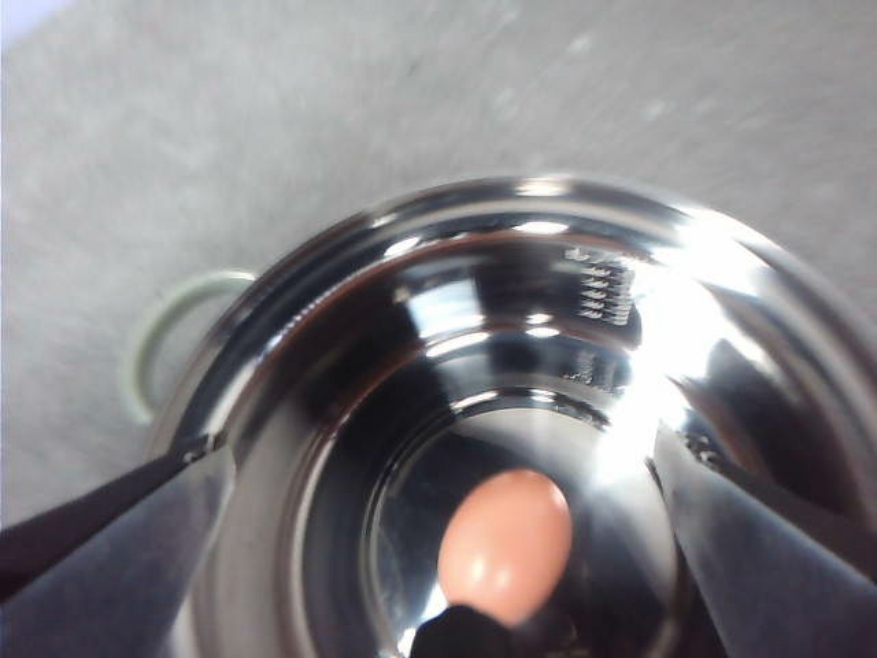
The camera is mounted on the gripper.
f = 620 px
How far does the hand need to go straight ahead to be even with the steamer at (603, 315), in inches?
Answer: 5 in forward.
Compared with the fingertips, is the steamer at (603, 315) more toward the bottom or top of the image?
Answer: The steamer at (603, 315) is closer to the top edge than the fingertips.
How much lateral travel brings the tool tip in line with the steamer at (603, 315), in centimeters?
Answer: Best guess: 6 cm right.
